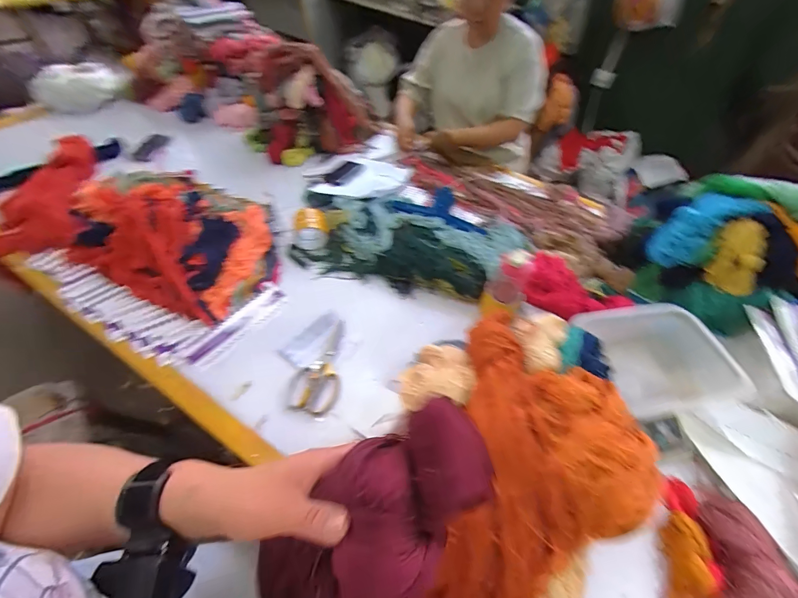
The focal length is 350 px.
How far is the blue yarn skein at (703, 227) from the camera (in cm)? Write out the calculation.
Edges: (652, 263), (742, 198)
True size ≈ 25.9 cm
Size in pixels = √((742 − 652)² + (263 − 198)²) = 111 px
Distance from the camera = focal length × true size ÷ size in pixels = 350 × 25.9 ÷ 111 = 81.7 cm
